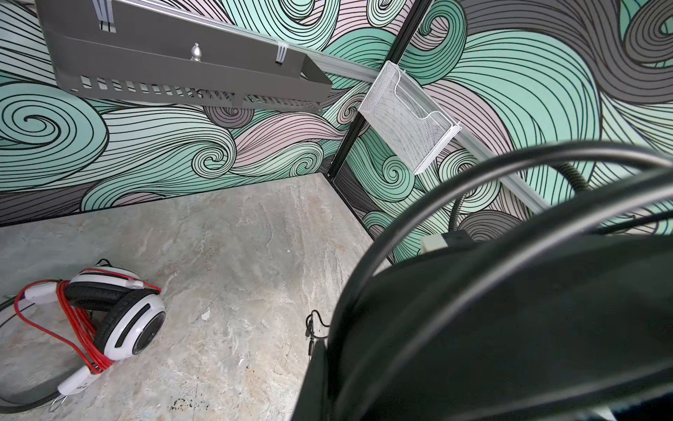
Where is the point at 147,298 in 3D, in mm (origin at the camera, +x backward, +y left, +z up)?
(-390, 305, -126)

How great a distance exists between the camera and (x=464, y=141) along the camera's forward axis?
628mm

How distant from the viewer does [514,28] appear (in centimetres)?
52.6

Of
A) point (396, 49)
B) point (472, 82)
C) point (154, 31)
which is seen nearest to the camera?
point (154, 31)

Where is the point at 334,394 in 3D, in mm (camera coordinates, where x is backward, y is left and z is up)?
(-70, -1, -50)

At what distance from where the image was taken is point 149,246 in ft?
1.71

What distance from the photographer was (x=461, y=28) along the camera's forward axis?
594mm

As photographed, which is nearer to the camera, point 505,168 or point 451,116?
point 505,168

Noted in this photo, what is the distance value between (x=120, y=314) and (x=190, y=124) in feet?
1.25

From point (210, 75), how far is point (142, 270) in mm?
396

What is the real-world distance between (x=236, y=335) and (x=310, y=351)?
0.16m

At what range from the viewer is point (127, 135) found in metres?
0.48

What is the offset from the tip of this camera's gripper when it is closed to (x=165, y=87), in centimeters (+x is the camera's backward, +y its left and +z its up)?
(-22.3, 22.2, 21.3)

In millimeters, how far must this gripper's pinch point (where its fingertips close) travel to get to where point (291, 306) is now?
515

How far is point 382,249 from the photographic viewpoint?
0.08 metres

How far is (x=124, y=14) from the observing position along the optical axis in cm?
32.8

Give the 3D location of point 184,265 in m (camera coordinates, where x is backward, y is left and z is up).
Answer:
(-0.530, 0.329, -0.102)

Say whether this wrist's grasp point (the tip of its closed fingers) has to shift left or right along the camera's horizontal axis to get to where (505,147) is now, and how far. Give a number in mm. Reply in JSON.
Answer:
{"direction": "right", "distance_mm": 432}

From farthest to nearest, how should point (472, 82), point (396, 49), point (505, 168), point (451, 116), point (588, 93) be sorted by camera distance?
point (396, 49)
point (451, 116)
point (472, 82)
point (588, 93)
point (505, 168)

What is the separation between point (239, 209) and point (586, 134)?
826 millimetres

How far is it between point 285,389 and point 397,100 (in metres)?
0.71

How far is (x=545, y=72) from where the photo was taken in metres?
0.51

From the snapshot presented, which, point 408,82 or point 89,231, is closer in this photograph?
point 89,231

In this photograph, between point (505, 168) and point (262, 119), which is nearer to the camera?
point (505, 168)

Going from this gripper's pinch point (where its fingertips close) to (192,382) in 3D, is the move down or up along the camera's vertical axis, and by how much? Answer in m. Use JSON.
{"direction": "down", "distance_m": 0.224}

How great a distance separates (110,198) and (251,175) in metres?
0.34

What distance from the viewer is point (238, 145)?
656 mm
